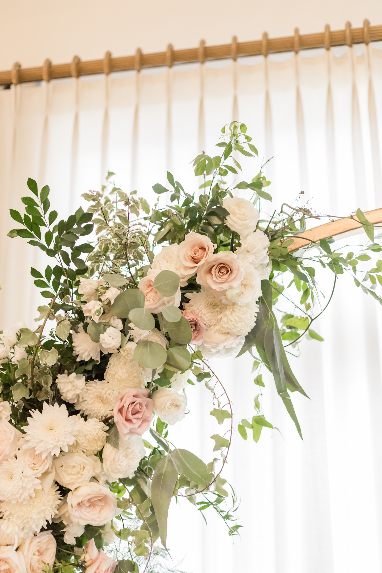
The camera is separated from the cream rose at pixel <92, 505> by 990 millimeters.
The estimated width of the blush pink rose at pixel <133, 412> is 62 millimeters.
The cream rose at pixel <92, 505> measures 76 millimeters across.
